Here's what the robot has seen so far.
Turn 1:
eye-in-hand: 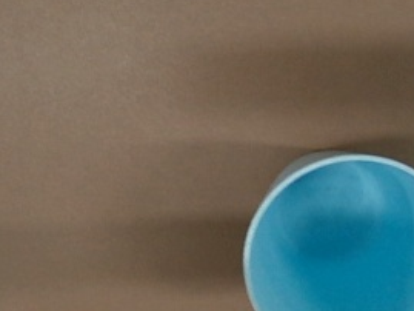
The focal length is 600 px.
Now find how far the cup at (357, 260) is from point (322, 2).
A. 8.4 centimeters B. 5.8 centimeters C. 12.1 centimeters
C

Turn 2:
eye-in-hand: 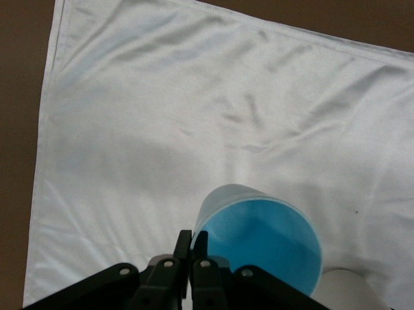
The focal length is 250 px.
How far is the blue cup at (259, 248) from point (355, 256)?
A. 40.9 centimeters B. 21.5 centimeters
B

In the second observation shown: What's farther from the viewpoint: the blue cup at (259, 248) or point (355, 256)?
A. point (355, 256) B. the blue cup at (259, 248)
A

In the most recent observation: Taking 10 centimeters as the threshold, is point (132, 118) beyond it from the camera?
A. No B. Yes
B

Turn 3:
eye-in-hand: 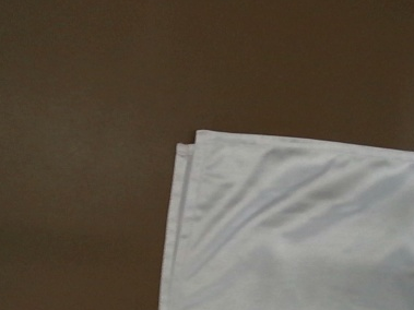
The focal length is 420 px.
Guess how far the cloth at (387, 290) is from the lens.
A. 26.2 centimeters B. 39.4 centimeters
B

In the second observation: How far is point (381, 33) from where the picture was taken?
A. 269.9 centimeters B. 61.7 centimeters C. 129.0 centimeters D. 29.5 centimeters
D

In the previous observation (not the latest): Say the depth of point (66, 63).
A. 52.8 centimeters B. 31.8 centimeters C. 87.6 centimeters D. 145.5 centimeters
B

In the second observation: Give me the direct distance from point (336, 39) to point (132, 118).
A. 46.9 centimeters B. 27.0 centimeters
B

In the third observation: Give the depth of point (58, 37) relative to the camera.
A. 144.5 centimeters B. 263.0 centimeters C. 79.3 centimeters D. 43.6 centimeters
D

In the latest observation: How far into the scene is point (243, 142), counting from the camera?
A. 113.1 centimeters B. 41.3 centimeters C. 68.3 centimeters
B

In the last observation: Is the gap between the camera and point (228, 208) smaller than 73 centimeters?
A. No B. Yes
B

